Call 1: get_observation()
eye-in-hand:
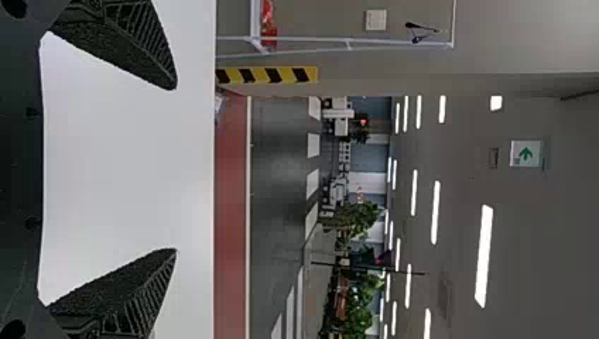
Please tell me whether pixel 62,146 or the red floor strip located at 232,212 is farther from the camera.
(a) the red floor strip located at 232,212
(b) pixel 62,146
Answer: a
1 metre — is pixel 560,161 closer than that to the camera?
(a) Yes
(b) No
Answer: b
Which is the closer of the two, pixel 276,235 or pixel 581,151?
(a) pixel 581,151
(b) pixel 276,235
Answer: a
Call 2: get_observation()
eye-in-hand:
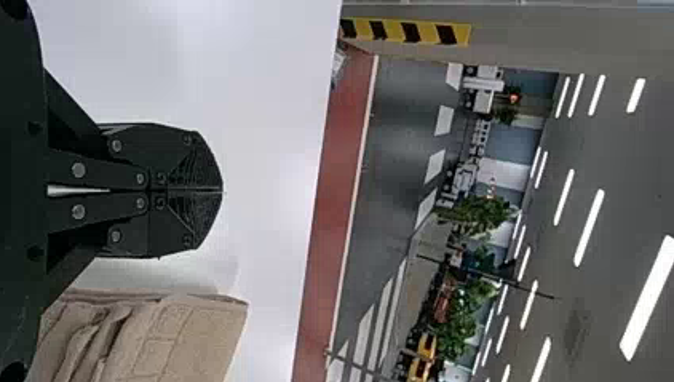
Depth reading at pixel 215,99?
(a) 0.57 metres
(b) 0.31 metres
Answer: b
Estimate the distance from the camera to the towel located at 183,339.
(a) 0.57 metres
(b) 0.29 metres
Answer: b
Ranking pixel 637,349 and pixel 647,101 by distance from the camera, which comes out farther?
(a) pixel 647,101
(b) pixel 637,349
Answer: a
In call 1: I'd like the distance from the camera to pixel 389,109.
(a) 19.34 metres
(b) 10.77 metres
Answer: b
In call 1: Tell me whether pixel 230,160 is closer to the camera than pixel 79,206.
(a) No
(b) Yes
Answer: a
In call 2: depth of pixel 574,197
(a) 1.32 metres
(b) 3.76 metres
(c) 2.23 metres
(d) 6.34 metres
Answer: d
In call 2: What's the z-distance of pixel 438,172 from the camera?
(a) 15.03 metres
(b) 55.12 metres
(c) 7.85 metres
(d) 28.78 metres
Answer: c
